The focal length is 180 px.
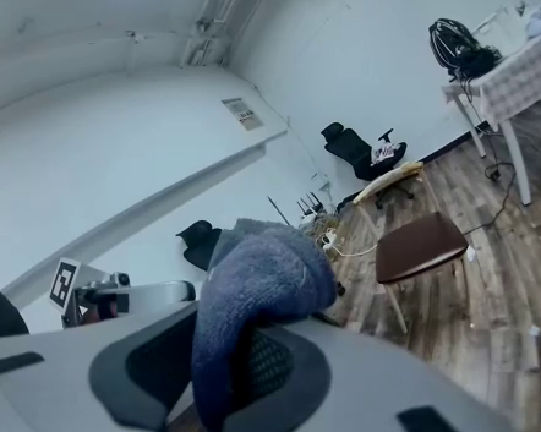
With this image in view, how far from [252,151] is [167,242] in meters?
1.545

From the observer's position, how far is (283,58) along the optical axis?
223.6 cm

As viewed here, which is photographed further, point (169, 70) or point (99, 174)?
point (169, 70)

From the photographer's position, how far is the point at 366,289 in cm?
129.0

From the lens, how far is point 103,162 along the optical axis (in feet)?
3.235

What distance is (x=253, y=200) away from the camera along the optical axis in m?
1.984

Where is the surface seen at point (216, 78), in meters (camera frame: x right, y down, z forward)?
(-0.665, -1.979, 2.211)

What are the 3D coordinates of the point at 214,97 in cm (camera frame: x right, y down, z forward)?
(-62.8, -152.1, 203.3)

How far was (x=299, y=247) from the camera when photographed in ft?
0.294

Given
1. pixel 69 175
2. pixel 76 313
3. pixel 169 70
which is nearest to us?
pixel 76 313

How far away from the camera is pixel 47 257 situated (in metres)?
0.584

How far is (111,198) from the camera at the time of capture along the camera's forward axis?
97.1 cm

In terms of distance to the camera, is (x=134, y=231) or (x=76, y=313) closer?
(x=76, y=313)

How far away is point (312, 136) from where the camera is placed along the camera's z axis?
270.6cm

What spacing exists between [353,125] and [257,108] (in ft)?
4.409

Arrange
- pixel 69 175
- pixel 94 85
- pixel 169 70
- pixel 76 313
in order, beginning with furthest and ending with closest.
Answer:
pixel 169 70
pixel 94 85
pixel 69 175
pixel 76 313

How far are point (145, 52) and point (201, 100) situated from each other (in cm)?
89.0

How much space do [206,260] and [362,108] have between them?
8.520 ft

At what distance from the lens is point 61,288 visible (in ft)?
0.457

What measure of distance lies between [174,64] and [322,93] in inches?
79.95

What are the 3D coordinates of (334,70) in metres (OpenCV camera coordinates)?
(0.943, -1.854, 2.107)

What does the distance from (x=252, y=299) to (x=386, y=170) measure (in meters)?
2.396
